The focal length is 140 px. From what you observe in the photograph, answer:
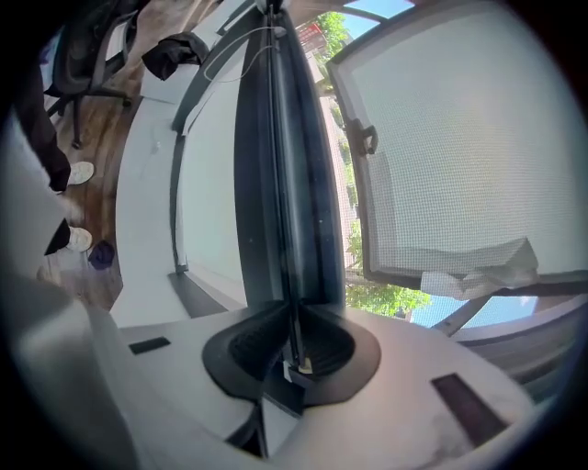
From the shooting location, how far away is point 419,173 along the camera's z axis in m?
0.238

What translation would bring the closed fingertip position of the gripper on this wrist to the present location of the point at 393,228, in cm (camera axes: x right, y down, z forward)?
(25.4, -6.1, 19.9)

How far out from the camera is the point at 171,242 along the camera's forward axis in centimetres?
61.5

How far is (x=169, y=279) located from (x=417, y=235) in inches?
37.08

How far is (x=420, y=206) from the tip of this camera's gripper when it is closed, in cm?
34.0

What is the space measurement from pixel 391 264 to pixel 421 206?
0.528ft

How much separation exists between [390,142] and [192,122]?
0.978 m

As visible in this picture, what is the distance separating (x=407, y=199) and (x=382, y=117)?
237mm

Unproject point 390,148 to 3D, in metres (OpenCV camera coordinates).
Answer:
(0.244, -0.211, 0.280)

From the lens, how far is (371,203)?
1.105ft

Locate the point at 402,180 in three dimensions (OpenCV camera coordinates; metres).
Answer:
(0.259, -0.122, 0.273)

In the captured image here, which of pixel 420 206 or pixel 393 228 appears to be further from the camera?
pixel 393 228

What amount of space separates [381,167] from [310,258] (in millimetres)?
353

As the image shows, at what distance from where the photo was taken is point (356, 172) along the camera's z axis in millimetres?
339

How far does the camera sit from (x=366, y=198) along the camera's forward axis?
334 mm

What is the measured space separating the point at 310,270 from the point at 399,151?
1.216 feet

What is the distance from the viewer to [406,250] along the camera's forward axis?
0.280m

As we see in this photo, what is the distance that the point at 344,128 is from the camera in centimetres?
34.1

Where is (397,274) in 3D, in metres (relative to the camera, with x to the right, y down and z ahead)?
(0.251, 0.106, 0.288)

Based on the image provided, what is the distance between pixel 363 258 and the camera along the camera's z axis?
0.351 meters

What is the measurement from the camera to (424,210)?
242 mm
